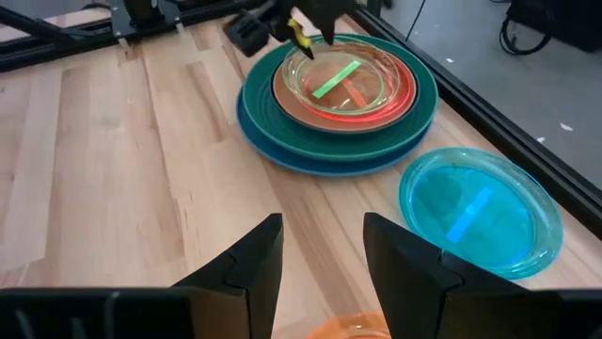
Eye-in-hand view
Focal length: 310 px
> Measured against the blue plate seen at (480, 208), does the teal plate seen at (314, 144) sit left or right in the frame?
Left
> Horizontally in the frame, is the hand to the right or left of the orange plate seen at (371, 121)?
Left
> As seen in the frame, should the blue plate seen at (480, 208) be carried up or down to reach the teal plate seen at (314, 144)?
Up
